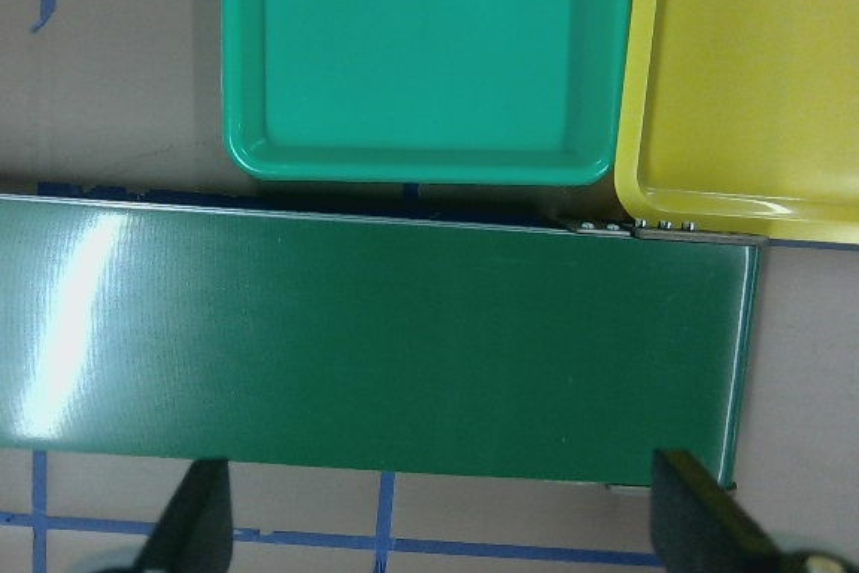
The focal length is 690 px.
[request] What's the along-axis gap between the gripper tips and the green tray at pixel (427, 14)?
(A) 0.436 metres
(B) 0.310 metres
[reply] B
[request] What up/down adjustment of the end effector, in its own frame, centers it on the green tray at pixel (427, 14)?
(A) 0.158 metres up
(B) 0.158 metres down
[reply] A
